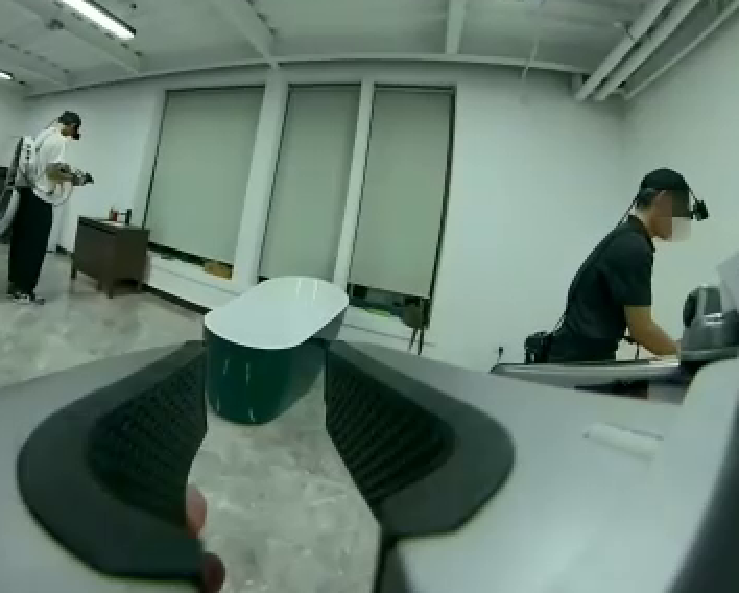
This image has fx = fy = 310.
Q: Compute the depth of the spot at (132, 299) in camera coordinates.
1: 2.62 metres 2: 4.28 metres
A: 1
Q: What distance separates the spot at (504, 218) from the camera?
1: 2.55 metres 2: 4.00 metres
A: 1
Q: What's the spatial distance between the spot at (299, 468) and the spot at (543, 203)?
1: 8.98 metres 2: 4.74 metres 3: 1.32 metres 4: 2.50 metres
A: 4
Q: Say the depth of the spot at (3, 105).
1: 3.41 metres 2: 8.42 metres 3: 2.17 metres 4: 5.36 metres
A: 3
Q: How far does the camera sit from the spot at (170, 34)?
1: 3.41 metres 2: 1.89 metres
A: 2
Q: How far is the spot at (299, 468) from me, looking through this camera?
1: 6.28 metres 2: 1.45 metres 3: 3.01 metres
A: 2
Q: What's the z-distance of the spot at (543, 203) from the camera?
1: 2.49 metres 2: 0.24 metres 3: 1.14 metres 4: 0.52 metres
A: 1
